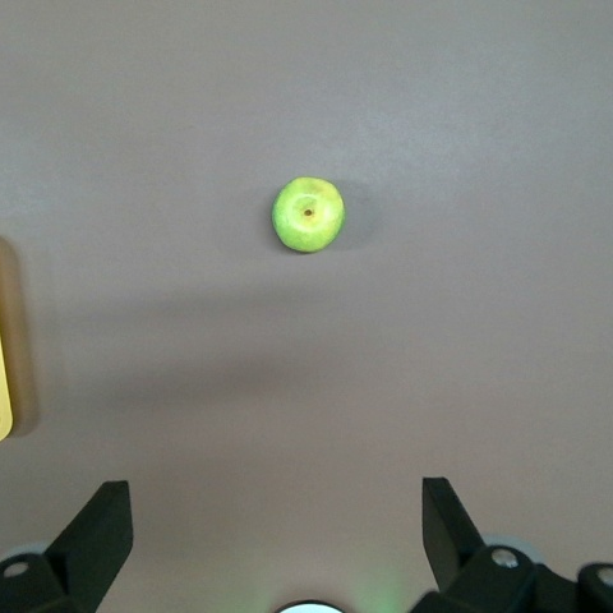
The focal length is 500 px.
Give me the range from the camera to the green apple. Report lengths in centimeters. No need to be exact.
52 centimetres or so.
If the gripper were to line up with the green apple, would it shift left or right?
Right, that's it.
What's the gripper-frame vertical offset between the gripper's line and the green apple? Report lengths in centimeters. No need to be exact.
Nudge it 12 centimetres up.
